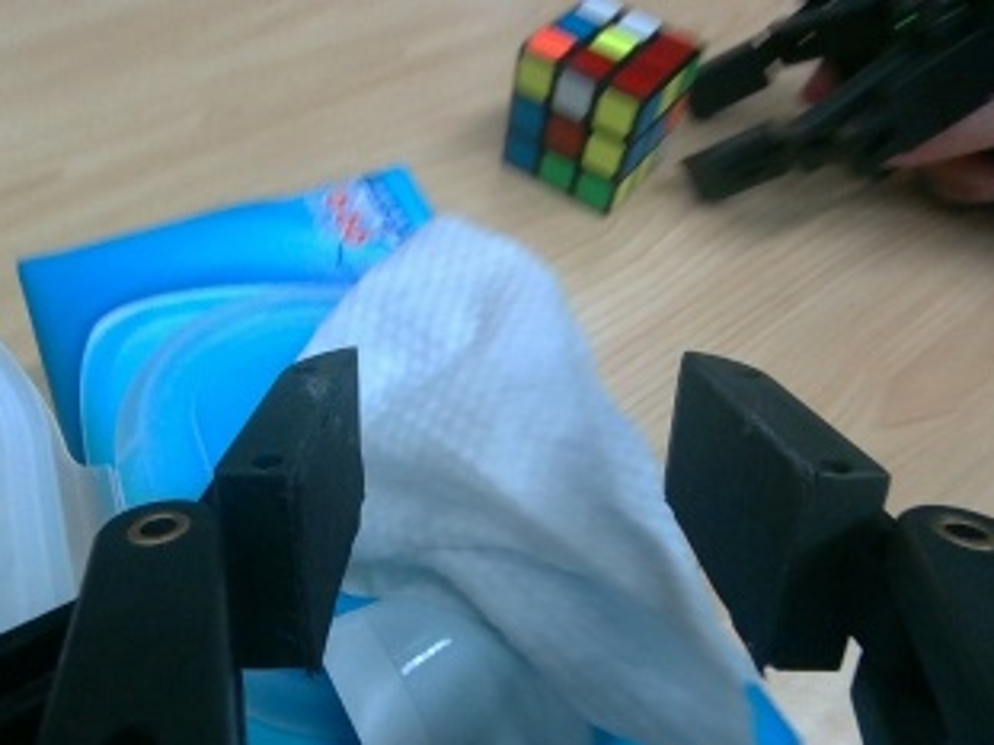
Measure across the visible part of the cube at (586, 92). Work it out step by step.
Physical span ≈ 7.0 cm
Edges: (519, 58), (667, 135)
Span in the image = sqrt((667 - 519)^2 + (135 - 58)^2) = 167 px
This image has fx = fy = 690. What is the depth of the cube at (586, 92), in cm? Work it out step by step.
Distance from the camera = focal length * physical span / span in the image = 690 * 7.0 / 167 = 28.9 cm
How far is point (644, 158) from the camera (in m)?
0.293
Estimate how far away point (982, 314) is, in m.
0.282
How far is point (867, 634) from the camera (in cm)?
7.1
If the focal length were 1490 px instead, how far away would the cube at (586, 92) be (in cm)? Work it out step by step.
Distance from the camera = focal length * physical span / span in the image = 1490 * 7.0 / 167 = 62.5 cm
